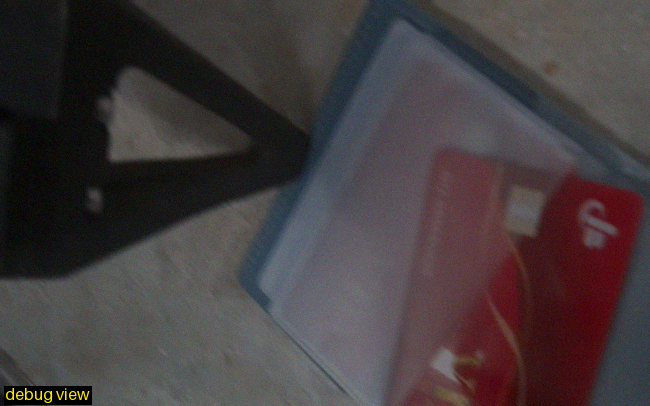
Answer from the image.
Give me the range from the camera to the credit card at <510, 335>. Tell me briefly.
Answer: Approximately 12.9 cm.
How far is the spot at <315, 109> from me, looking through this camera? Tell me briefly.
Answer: Approximately 18.1 cm.
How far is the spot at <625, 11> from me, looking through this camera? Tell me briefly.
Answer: Close to 12.9 cm.
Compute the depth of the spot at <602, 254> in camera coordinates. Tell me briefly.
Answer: That's 11.8 cm.
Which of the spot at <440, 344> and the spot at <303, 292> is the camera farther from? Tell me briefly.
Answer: The spot at <303, 292>, it's more distant.
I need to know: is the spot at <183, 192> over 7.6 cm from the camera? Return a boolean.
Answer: true
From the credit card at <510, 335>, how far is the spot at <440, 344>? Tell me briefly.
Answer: About 2.0 cm.
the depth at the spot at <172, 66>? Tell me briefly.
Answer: Depth: 13.5 cm.
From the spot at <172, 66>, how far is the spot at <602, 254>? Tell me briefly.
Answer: It's about 11.2 cm.
